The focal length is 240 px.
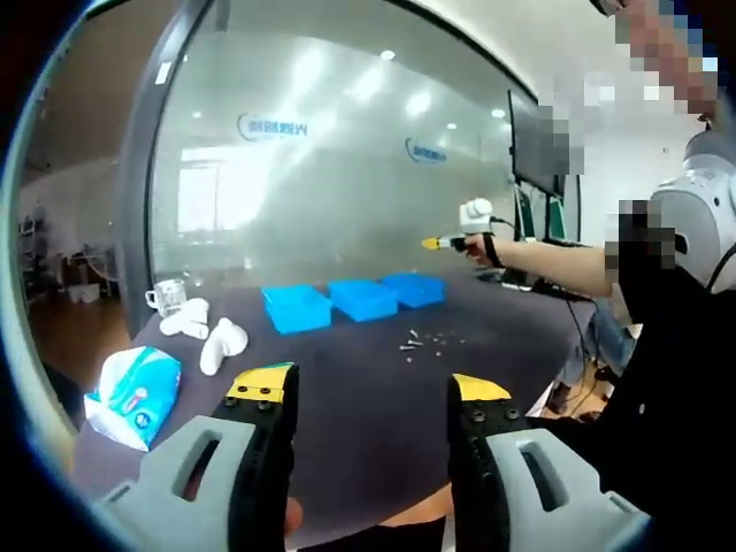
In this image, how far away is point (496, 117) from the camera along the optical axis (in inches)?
47.83

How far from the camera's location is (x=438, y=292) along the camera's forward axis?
0.634 metres

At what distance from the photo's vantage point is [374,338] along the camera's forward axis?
43.9 cm

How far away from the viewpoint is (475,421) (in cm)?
6.6

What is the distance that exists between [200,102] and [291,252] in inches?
23.90

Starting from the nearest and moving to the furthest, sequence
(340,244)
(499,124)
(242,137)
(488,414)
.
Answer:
(488,414) < (242,137) < (340,244) < (499,124)

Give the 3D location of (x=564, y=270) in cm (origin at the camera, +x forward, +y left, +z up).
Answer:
(36.8, -36.6, -0.8)

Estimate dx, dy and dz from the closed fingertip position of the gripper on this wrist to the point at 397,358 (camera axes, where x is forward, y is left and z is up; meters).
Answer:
(0.248, -0.038, -0.096)

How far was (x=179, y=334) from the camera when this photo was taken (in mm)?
364

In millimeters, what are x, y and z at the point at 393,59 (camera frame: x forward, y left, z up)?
(786, -83, 920)

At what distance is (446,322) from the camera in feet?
1.682

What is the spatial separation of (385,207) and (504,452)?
2.963ft

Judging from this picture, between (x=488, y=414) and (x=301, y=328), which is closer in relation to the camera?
(x=488, y=414)

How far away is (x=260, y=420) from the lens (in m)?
0.064

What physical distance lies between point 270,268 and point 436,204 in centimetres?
73.9

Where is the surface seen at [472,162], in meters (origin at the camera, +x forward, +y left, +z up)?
(1.136, -0.513, 0.551)

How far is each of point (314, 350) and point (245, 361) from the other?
12.0cm

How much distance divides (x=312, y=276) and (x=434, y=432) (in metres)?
0.670

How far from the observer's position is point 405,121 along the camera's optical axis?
2.892ft

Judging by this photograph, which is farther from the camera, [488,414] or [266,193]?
[266,193]

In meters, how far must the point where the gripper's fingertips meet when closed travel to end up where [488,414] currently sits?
0.070

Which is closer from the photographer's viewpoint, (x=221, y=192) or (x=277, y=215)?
(x=221, y=192)

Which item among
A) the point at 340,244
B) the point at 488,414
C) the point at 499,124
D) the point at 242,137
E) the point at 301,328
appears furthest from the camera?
the point at 499,124

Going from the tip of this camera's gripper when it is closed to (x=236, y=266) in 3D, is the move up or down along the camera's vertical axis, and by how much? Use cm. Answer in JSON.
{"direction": "up", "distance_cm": 5.3}

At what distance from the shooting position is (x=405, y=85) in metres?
0.845

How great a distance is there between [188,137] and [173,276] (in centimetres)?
42.7

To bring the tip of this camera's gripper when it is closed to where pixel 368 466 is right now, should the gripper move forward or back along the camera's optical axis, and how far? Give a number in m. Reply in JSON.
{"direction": "forward", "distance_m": 0.044}
